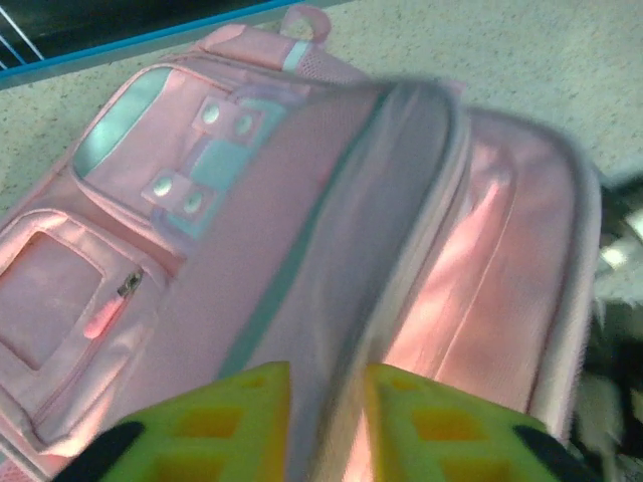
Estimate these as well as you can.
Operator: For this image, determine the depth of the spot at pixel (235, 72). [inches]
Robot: 12 inches
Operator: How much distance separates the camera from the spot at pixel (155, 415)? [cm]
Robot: 7 centimetres
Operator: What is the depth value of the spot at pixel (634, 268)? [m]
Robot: 0.33 metres
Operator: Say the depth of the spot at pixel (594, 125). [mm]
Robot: 372 millimetres
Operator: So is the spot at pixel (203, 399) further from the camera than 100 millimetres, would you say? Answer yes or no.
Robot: no
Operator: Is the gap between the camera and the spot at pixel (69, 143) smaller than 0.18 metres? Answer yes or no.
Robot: no
